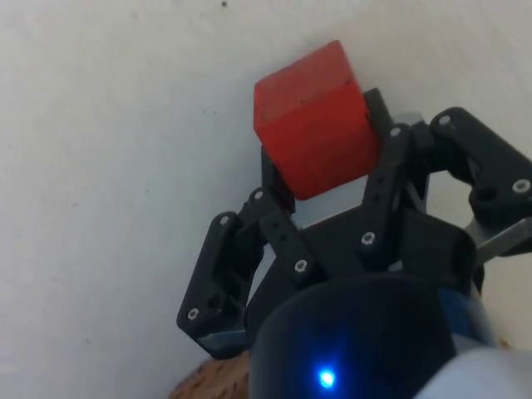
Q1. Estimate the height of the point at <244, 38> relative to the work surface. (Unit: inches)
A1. 0.0 inches

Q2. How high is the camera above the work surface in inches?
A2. 11.1 inches

